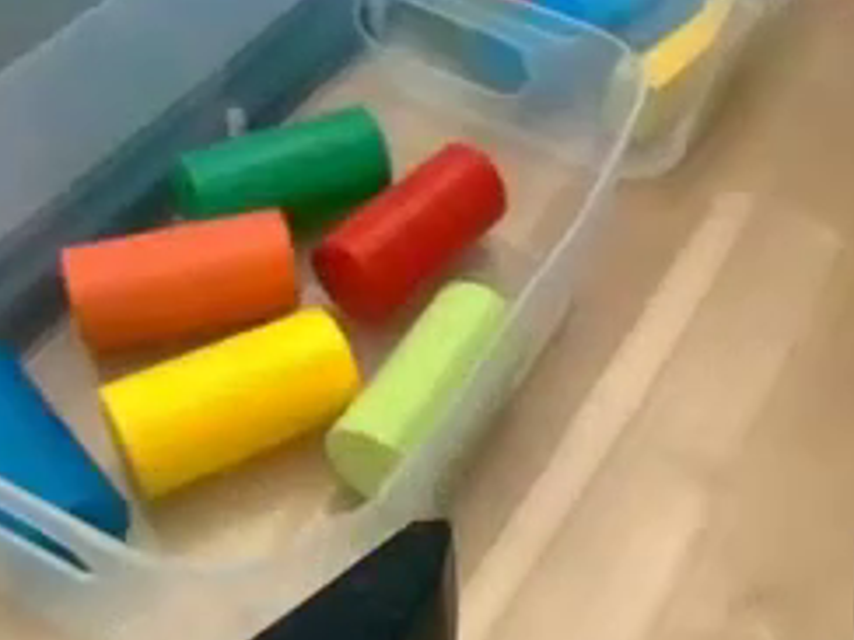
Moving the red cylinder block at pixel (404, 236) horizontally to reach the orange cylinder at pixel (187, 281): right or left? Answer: left
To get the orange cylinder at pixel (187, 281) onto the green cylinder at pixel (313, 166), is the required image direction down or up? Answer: up
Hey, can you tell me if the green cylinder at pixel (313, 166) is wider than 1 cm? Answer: yep
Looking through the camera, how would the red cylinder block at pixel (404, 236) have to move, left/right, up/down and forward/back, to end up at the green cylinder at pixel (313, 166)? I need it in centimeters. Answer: left by 2.9 cm, up by 2.3 cm and forward by 1.5 cm
